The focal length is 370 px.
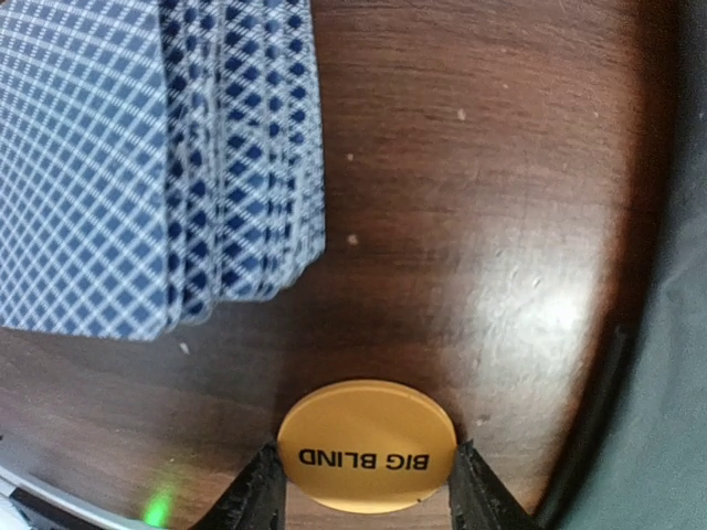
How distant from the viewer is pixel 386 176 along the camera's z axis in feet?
0.236

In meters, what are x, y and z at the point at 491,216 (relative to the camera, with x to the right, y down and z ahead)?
(0.026, -0.012, 0.073)

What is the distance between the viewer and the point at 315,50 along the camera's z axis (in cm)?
6.4

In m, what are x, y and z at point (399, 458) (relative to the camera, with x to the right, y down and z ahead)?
(0.009, 0.047, 0.087)

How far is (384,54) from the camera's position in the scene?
0.064 metres

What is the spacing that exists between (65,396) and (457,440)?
13.3 centimetres

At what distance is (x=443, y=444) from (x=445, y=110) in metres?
0.078

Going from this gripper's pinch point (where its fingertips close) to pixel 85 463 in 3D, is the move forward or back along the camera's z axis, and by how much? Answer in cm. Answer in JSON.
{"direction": "forward", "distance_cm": 1.8}

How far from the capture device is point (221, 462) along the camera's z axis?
101 mm

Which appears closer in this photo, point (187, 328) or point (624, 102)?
point (624, 102)

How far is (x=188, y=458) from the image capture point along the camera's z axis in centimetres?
10.2

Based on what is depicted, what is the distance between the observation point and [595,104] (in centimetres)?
6.4

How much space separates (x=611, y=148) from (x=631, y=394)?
0.058 metres

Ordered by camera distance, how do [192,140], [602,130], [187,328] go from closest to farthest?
[192,140], [602,130], [187,328]

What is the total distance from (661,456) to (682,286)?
0.197 ft

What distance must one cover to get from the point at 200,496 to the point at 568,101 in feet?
0.529

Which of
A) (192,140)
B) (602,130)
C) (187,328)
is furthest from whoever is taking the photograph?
(187,328)

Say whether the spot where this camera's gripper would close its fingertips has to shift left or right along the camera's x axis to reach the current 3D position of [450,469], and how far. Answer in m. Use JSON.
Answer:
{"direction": "right", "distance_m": 0.019}

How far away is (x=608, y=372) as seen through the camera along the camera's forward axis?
7.8 centimetres

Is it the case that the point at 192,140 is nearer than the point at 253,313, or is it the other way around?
the point at 192,140

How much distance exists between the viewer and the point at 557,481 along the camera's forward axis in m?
0.095

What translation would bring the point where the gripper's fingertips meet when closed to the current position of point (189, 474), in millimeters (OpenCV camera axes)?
(-61, 16, 12)

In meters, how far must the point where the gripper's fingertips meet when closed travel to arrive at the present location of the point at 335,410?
0.023

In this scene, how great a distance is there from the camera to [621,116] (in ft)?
0.210

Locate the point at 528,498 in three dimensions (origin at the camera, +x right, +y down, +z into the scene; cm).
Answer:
(5.6, 7.6, 10.2)

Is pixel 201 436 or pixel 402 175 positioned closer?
pixel 402 175
